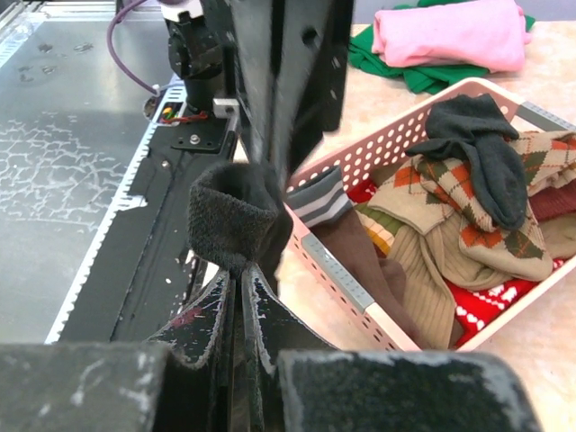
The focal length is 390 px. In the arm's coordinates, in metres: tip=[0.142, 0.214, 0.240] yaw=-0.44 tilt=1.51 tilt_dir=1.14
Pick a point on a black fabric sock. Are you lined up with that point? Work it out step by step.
Black fabric sock: pixel (238, 220)
Spot straight below the gripper: (263, 404)
Error right in the image ≈ 0.000 m
Error up in the image ≈ 0.017 m
Image right, in the arm's axes = (cos(yaw), sin(yaw)) = (cos(-0.44), sin(-0.44)) = (0.905, -0.426)
Image up, in the arm's axes = (-sin(yaw), cos(yaw)) = (0.426, 0.905)
Move = error right · image right + error up · image up = 0.000 · (0.905, -0.426) + 0.017 · (0.426, 0.905) = (0.007, 0.015) m
New position = tip + move = (0.142, 0.214) + (0.007, 0.015) = (0.149, 0.229) m
Distance to move = √(0.007² + 0.015²) = 0.017 m
Lined up (within 0.02 m)? 0.017 < 0.02, so yes
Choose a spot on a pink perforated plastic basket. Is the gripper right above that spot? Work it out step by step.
Pink perforated plastic basket: pixel (376, 150)
Spot straight below the gripper: (263, 404)
Error right in the image ≈ 0.129 m
Error up in the image ≈ 0.240 m
Image right, in the arm's axes = (cos(yaw), sin(yaw)) = (cos(-0.44), sin(-0.44)) = (0.905, -0.426)
Image up, in the arm's axes = (-sin(yaw), cos(yaw)) = (0.426, 0.905)
Move = error right · image right + error up · image up = 0.129 · (0.905, -0.426) + 0.240 · (0.426, 0.905) = (0.219, 0.162) m
New position = tip + move = (0.142, 0.214) + (0.219, 0.162) = (0.361, 0.376) m
Distance to move = √(0.219² + 0.162²) = 0.272 m
Lined up (within 0.02 m)? 0.272 ≥ 0.02, so no
